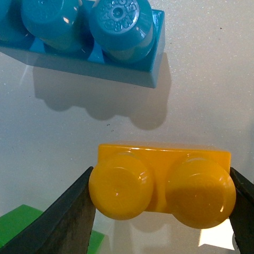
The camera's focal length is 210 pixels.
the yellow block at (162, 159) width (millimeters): 29
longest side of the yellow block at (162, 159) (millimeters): 57
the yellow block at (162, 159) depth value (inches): 3.7
